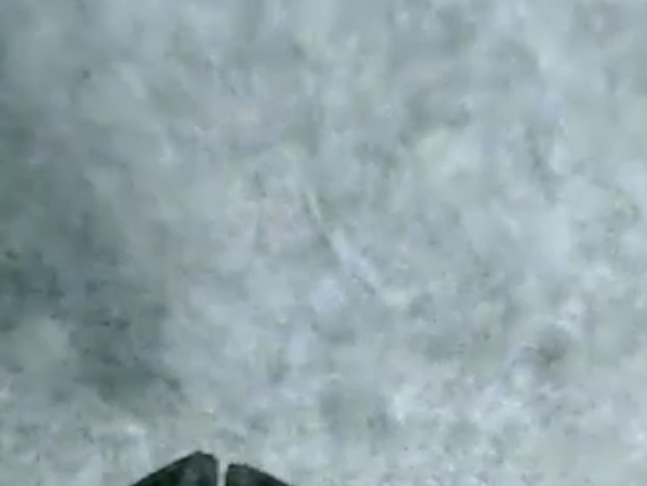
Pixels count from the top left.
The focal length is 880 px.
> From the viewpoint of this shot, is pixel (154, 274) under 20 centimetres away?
Yes
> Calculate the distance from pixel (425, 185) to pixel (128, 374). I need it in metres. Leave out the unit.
0.056
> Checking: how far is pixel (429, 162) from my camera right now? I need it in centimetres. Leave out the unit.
13.5
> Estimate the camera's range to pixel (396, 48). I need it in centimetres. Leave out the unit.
13.1
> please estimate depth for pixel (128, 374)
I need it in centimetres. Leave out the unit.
14.2
